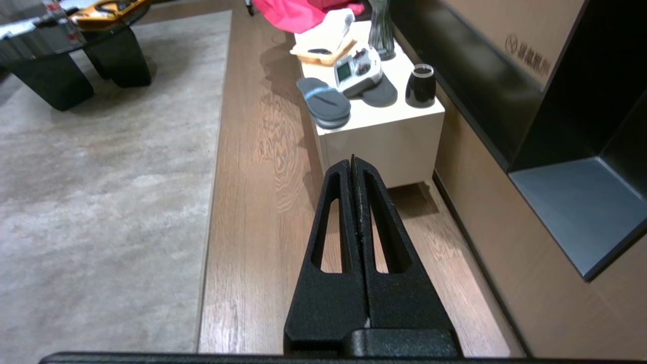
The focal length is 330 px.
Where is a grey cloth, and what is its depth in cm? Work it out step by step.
Location: (329, 104)
Opposite edges: (309, 108), (340, 93)
Size in pixels = √((340 - 309)² + (108 - 93)²) = 34 px
True size ≈ 10.9 cm
Depth = focal length × true size / size in pixels = 330 × 10.9 / 34 = 105.8 cm
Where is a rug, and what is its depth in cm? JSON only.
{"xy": [108, 162], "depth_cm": 157.9}
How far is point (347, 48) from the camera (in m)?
1.224
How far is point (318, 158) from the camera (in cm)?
143.1
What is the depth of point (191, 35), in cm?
251.9
